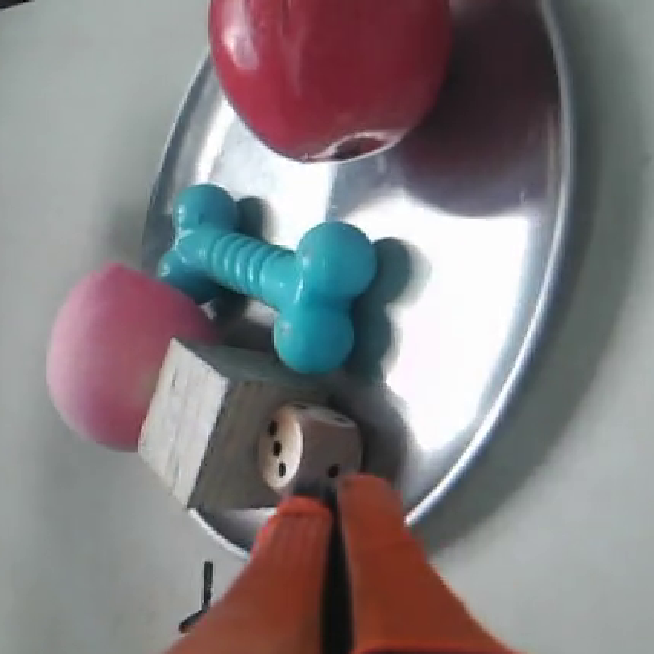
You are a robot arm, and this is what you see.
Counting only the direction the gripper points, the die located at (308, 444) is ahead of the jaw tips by 5.2 in.
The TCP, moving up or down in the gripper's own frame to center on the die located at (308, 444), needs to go 2.2 in down.
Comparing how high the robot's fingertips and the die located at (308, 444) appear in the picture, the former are lower.
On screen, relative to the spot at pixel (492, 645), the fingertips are higher.
